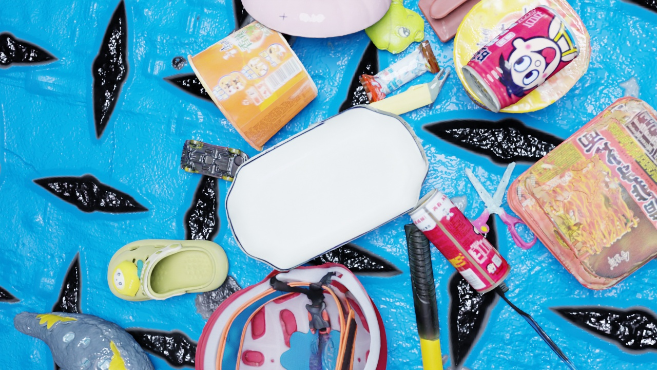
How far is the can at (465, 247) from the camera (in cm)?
58.8
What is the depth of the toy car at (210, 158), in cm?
68.4
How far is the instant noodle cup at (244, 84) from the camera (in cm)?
61.5
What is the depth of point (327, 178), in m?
0.60
